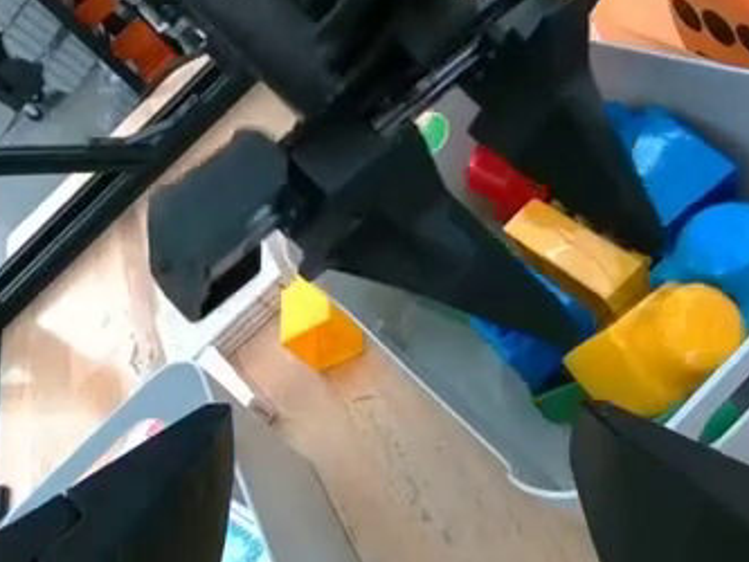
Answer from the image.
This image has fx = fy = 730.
The arm's lateral step to align the jaws with the yellow brick located at x=322, y=336 is 1.5 centimeters to the left.
The remaining forward travel before the fingers are even with the yellow brick located at x=322, y=336 is 23.8 centimeters.
